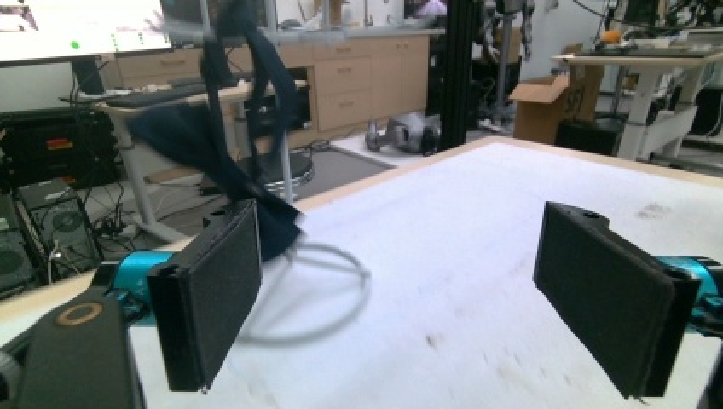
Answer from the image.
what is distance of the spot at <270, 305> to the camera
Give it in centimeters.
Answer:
30.9cm
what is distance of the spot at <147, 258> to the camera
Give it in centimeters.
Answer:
8.0cm
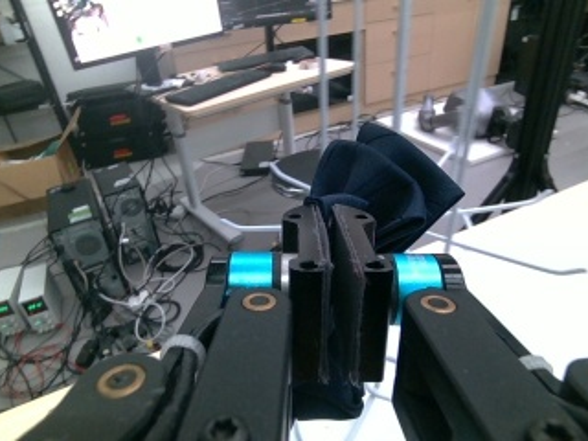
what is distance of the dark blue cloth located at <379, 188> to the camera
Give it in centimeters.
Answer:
15.8cm
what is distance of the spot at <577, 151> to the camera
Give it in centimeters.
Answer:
225.7cm
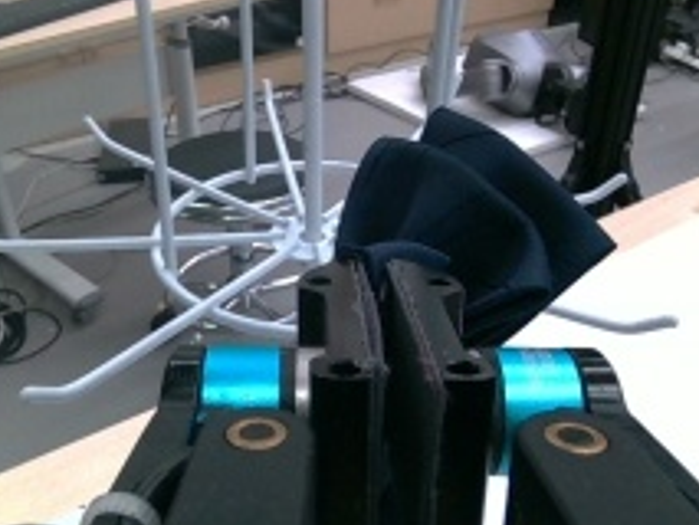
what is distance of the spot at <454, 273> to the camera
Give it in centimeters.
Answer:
15.6cm
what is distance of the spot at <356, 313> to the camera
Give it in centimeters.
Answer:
9.8cm
